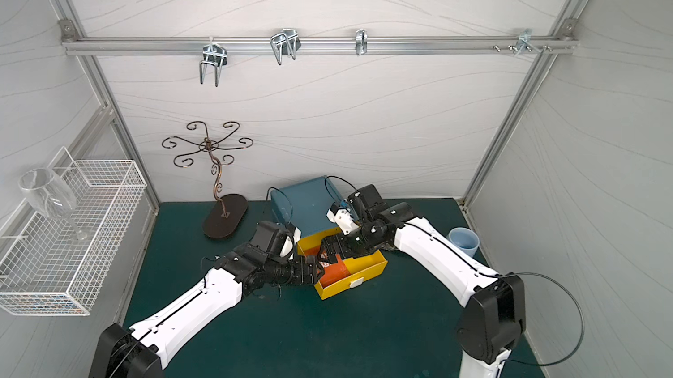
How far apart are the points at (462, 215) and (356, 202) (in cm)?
69.1
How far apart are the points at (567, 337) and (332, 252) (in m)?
0.513
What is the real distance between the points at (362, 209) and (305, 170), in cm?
51.4
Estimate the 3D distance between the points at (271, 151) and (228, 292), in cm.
67.8
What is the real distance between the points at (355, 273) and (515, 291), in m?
0.350
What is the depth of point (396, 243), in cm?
63.5
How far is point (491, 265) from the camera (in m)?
1.125
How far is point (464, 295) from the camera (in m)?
0.517
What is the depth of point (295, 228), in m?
0.782
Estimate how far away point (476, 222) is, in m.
1.244
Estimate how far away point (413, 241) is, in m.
0.592
